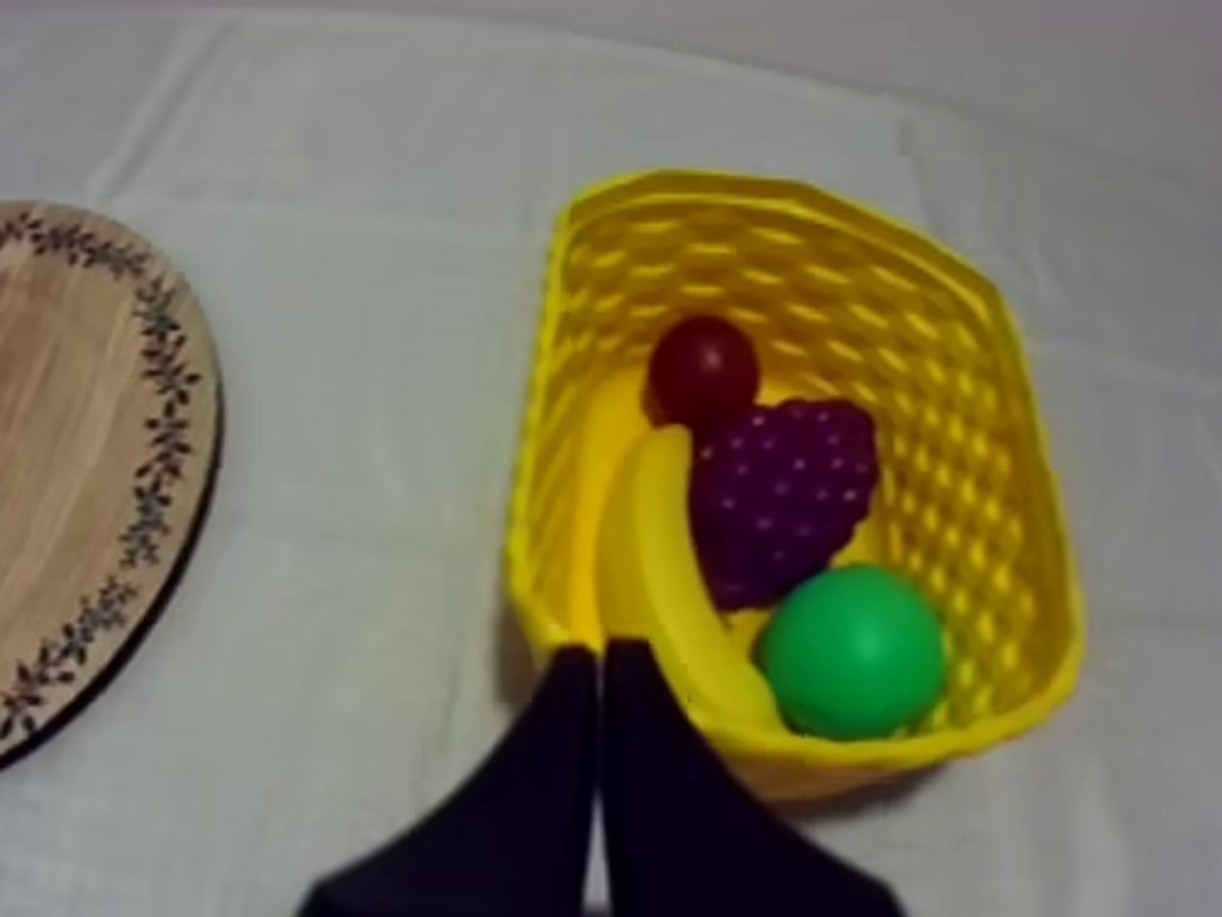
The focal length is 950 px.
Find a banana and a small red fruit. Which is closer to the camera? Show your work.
Banana: at (652, 591), depth ≈ 31.6 cm
Small red fruit: at (703, 362), depth ≈ 37.7 cm
Compare the depths: 31.6 < 37.7
Closer to the camera: banana
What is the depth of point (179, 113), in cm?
46.2
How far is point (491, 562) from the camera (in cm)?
35.0
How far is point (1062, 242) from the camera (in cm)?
53.1
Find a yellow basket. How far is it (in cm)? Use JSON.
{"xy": [874, 320], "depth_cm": 38.6}
